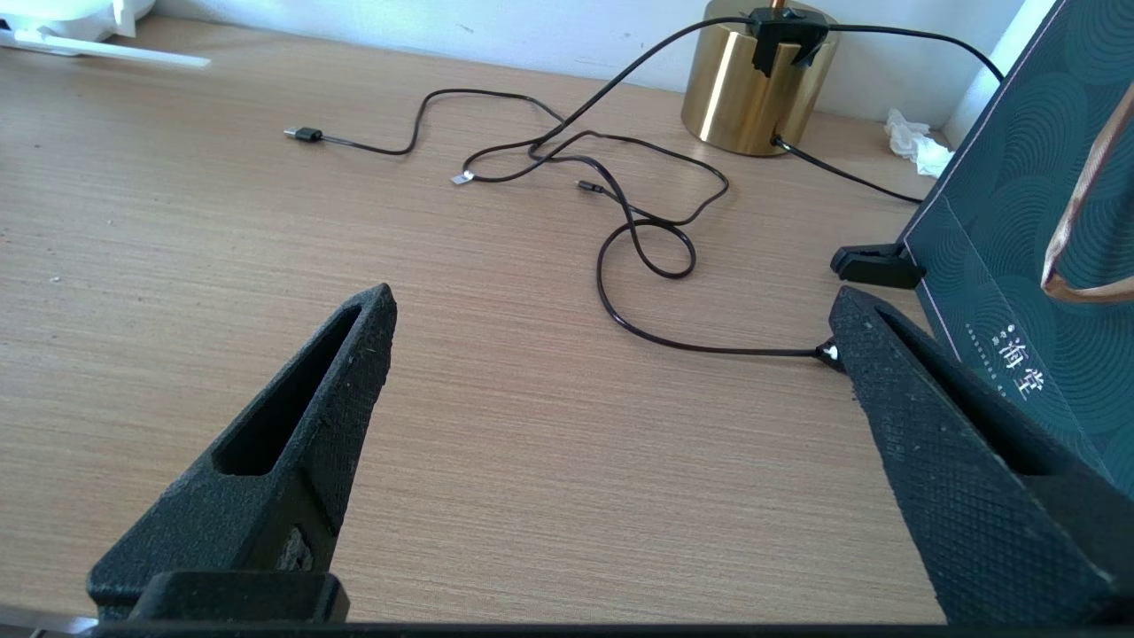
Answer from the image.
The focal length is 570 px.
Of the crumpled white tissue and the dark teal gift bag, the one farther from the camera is the crumpled white tissue.
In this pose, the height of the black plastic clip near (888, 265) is 2.0 centimetres.
